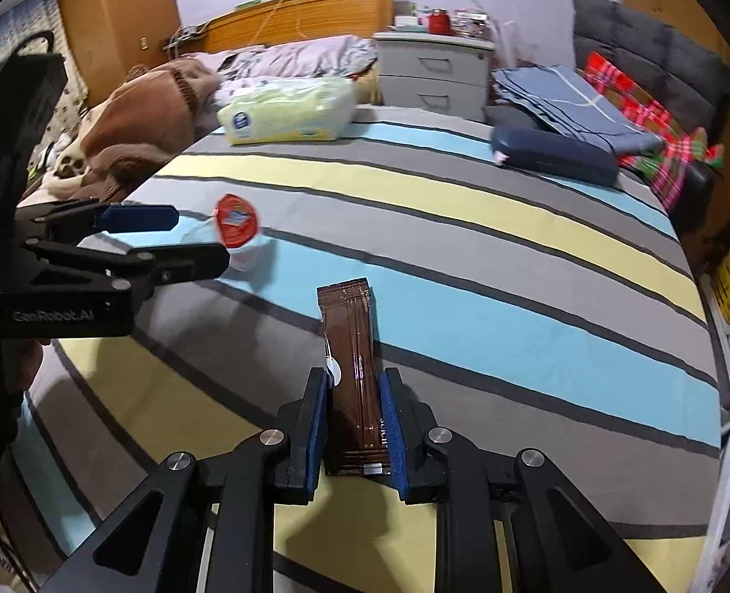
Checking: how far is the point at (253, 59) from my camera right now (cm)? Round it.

102 cm

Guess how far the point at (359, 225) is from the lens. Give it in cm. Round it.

19 cm

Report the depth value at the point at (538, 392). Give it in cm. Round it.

12 cm

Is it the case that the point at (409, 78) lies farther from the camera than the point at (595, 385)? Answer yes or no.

yes

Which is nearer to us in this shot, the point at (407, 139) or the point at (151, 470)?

the point at (151, 470)

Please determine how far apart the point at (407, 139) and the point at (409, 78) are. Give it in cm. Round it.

83 cm

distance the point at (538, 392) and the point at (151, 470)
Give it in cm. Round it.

18 cm

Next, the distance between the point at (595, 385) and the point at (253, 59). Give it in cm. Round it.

158 cm

